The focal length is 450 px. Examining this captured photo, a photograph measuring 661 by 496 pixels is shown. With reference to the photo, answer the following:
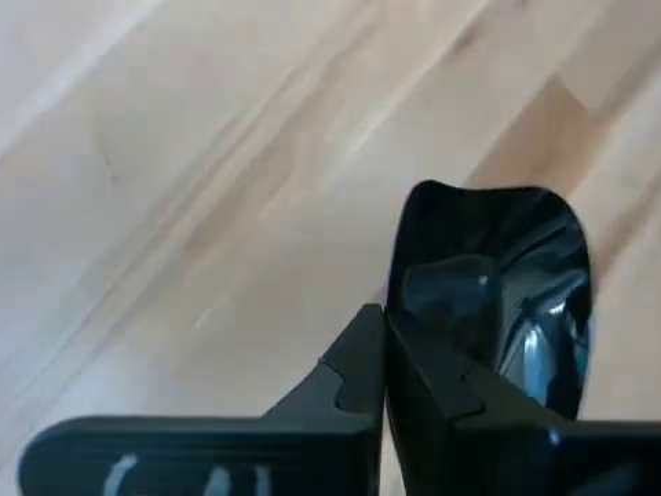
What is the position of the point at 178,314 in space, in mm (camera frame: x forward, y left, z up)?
(166, 56, -25)

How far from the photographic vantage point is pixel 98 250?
15.9cm

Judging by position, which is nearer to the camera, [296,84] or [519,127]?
[296,84]

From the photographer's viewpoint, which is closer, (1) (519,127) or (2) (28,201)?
(2) (28,201)

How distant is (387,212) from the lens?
185 millimetres

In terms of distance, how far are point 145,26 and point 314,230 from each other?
0.313 feet

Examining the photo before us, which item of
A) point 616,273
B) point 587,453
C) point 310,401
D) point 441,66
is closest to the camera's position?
point 587,453

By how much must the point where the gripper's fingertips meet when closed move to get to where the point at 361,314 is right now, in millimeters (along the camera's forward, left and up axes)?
(-10, 8, 5)

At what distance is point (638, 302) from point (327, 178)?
171 millimetres

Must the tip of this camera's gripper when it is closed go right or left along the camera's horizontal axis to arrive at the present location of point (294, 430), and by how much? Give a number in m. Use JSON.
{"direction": "left", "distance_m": 0.018}

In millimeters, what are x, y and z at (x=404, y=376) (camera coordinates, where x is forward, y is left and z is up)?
(81, -14, -24)

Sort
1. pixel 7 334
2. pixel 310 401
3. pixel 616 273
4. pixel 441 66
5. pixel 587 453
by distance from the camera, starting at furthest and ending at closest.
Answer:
pixel 616 273 > pixel 441 66 > pixel 7 334 > pixel 310 401 > pixel 587 453

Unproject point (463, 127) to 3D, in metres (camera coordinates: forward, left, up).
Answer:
(0.193, -0.058, 0.053)

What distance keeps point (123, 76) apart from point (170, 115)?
2.0 cm

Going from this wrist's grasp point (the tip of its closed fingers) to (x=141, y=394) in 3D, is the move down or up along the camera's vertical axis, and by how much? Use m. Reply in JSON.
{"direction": "down", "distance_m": 0.033}

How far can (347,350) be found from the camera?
0.079 meters

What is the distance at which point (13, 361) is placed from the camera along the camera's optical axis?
0.503 feet

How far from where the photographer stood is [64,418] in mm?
158

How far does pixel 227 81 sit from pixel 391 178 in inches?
2.90

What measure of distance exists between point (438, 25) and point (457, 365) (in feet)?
0.544

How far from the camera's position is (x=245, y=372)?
0.172 meters

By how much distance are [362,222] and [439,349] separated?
0.351 feet

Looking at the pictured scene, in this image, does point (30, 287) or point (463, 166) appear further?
point (463, 166)

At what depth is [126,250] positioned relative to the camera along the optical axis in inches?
6.35

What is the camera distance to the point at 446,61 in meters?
0.191

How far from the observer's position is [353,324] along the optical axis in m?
0.092

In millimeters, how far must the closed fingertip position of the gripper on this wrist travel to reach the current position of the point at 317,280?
72
